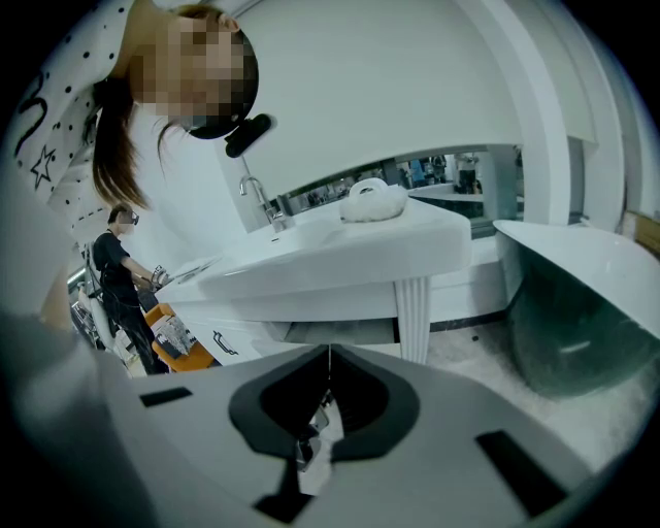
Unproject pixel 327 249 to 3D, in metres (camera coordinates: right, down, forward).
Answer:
(-0.004, -0.016, 0.151)

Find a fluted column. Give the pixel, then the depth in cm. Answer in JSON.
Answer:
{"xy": [413, 316], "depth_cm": 20.9}

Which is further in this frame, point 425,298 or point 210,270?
point 210,270

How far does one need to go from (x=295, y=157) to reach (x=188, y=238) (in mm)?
1064

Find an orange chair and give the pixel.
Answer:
[194,359]

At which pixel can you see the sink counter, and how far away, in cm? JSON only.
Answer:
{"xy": [339, 254], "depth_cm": 14.8}

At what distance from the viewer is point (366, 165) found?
66.1 centimetres

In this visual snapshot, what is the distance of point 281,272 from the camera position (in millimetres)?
179

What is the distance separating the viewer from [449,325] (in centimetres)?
72.5

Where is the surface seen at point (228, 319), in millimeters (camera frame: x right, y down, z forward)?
(-277, 146, 362)

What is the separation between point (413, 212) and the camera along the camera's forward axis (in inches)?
9.78

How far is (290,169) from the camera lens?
0.738 meters

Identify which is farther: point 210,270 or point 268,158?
point 268,158

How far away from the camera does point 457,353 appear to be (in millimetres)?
623

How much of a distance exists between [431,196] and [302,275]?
4.679 ft

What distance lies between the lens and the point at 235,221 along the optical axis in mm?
774

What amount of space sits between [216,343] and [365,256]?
0.730 metres

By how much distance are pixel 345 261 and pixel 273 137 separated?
0.909 m

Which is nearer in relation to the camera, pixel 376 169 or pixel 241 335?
pixel 241 335

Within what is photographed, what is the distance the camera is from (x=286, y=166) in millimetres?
734

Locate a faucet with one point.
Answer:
(260, 199)
